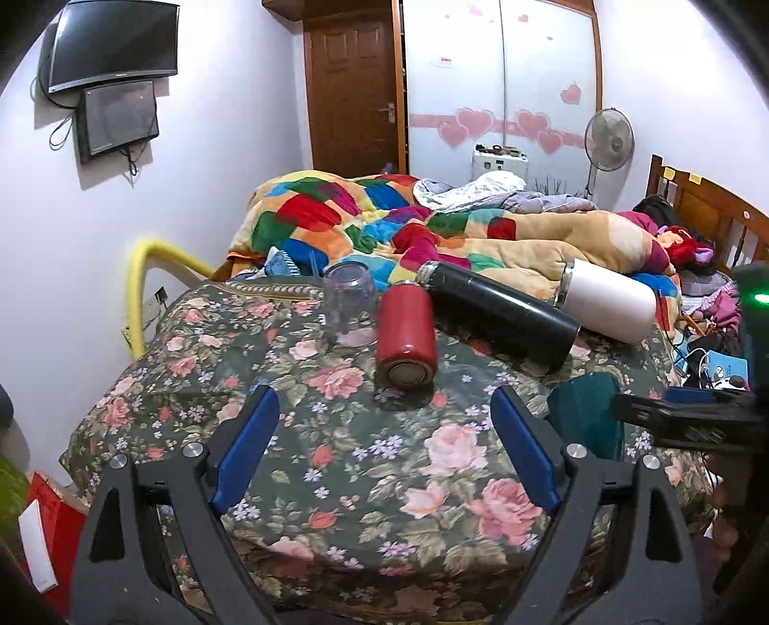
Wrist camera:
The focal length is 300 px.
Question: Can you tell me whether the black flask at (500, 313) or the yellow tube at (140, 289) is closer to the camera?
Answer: black flask

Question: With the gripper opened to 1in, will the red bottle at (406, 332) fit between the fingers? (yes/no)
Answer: no

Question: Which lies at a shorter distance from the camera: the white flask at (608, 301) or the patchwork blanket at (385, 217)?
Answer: white flask

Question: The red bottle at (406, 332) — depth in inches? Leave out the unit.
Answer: 11.0

